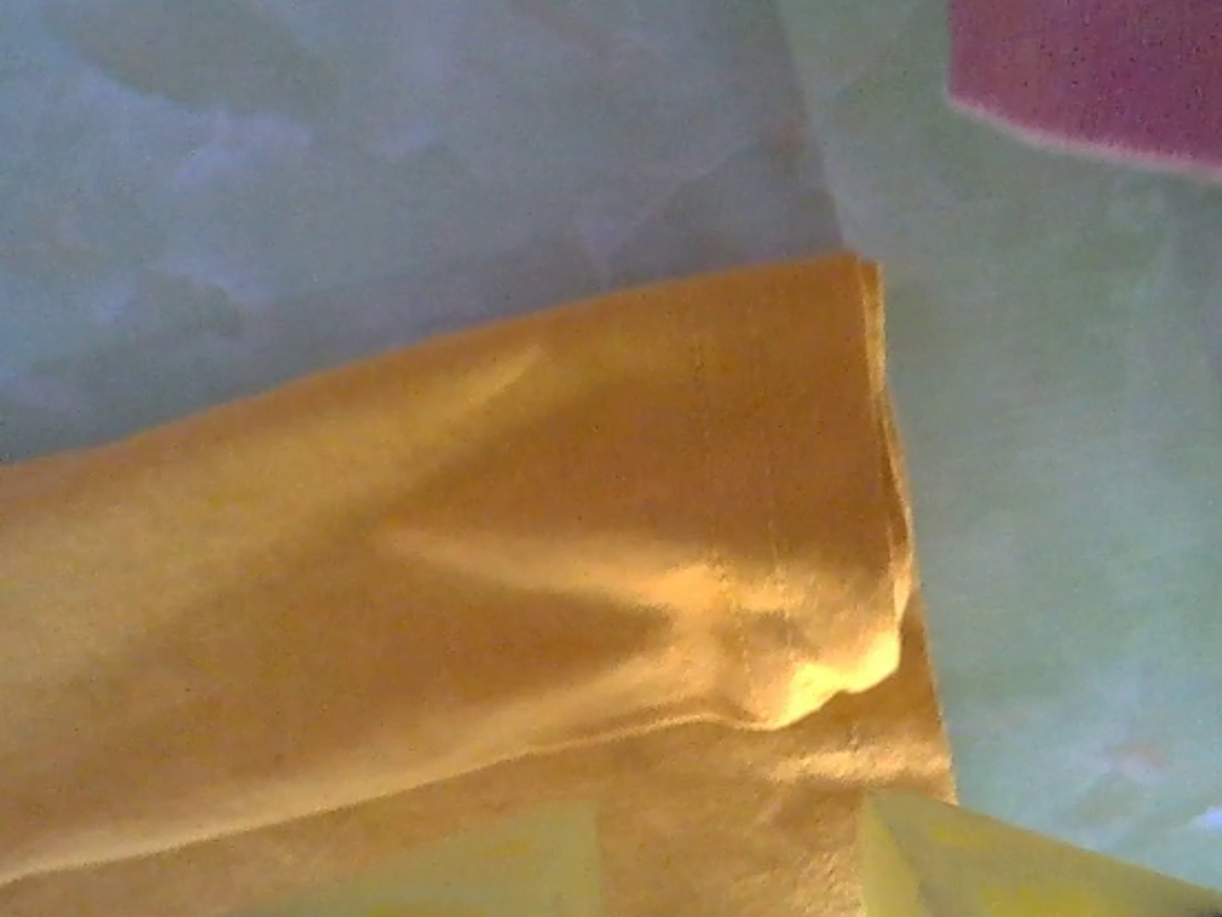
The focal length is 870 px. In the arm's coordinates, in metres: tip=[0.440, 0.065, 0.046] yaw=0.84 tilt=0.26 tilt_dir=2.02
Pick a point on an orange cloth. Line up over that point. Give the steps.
Orange cloth: at (583, 550)
Going straight down, the gripper lands at: (708, 721)
Offset right in the picture ≈ -0.016 m
Offset up in the picture ≈ 0.027 m
Picture right, in the arm's axes = (cos(yaw), sin(yaw)) = (cos(0.84), sin(0.84)) = (0.667, 0.745)
Picture up, in the arm's axes = (-sin(yaw), cos(yaw)) = (-0.745, 0.667)
Move = offset right × picture right + offset up × picture up = -0.016 × (0.667, 0.745) + 0.027 × (-0.745, 0.667) = (-0.031, 0.006) m
Goal = tip + move = (0.440, 0.065) + (-0.031, 0.006) = (0.409, 0.071) m
Length of the move = √((-0.031)² + 0.006²) = 0.032 m
Lined up before the move (within 0.02 m)? 0.032 ≥ 0.02, so no
